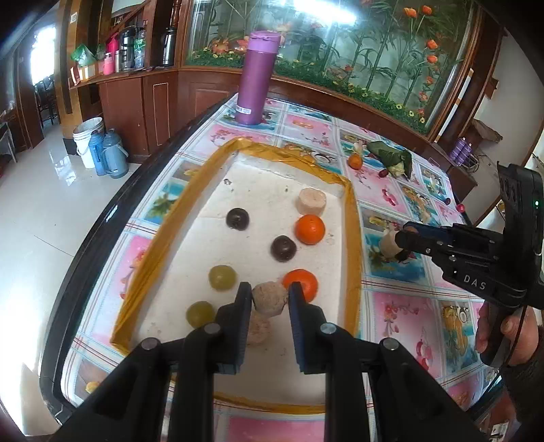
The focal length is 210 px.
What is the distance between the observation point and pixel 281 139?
396mm

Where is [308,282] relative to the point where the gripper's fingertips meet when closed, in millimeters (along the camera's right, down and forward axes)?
(37, 9, 53)

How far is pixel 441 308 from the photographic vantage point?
0.746 feet

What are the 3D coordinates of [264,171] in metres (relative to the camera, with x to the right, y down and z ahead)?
(-0.006, -0.094, 0.303)

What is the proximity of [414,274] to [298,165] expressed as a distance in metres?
0.242

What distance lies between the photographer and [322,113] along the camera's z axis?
515mm

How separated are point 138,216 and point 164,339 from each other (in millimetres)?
148

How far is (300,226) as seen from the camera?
23.1 cm

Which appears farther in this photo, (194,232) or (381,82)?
(381,82)

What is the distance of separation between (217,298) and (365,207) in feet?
0.883

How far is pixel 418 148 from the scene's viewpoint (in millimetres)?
1127

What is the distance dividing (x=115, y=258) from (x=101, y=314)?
2.51 inches

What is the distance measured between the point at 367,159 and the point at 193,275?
459mm

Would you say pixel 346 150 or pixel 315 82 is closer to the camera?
pixel 346 150

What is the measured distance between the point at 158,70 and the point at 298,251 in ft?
4.636

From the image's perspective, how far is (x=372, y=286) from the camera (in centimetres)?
22.9

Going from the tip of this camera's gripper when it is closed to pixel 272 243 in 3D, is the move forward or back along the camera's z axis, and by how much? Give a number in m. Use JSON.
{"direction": "forward", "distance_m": 0.088}

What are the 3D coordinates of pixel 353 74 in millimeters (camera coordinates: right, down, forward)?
(521, -985, 933)

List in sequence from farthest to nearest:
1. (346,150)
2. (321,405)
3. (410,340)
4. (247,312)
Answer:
(346,150), (410,340), (321,405), (247,312)

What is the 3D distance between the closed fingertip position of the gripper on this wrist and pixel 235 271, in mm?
82

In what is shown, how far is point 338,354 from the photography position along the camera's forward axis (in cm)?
6.2

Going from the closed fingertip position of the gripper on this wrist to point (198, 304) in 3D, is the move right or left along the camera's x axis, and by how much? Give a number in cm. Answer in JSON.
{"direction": "left", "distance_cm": 5.8}

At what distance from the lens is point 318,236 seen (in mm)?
229

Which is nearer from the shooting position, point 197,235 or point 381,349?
point 381,349

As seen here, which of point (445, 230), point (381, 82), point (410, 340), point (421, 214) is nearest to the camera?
point (445, 230)

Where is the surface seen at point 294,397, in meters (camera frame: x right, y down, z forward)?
(0.022, 0.142, 0.140)

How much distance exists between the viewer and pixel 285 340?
173mm
